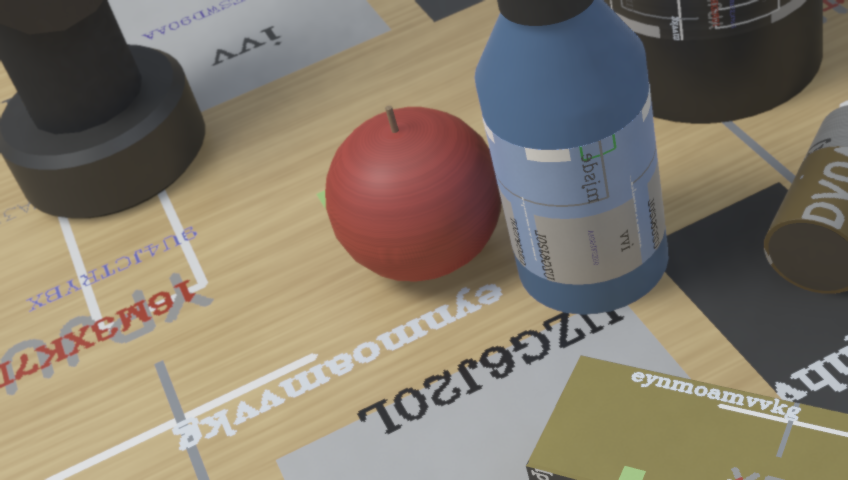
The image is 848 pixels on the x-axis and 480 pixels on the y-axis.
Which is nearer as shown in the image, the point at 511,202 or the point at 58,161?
the point at 511,202

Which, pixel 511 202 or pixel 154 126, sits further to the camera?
pixel 154 126

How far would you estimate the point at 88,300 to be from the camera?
1.638 ft

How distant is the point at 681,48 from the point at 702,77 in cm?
1.5

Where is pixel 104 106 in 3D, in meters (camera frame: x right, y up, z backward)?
(-0.131, 0.055, -0.521)

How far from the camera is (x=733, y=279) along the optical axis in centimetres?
43.5

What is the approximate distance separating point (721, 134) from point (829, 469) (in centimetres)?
19.0

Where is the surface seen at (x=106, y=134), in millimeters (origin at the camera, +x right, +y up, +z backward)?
(-129, 43, -518)

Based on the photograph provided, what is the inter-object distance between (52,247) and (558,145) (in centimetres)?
24.4

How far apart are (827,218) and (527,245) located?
0.097 m

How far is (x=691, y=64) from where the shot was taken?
48.0 centimetres

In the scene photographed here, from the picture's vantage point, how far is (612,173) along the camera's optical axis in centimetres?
39.8

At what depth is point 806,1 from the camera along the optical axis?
0.475m

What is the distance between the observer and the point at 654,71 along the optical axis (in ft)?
1.609

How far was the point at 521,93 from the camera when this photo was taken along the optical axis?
1.254ft

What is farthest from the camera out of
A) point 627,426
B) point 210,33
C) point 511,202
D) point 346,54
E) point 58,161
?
point 210,33

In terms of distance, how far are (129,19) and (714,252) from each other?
1.144 ft

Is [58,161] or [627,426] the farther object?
[58,161]

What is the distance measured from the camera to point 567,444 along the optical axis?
1.161ft

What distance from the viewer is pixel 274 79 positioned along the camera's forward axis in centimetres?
58.5

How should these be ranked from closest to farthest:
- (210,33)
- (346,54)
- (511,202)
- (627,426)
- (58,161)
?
(627,426) → (511,202) → (58,161) → (346,54) → (210,33)

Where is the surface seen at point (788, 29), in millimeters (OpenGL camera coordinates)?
(136, 79, -475)

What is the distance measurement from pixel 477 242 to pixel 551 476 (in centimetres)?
11.5
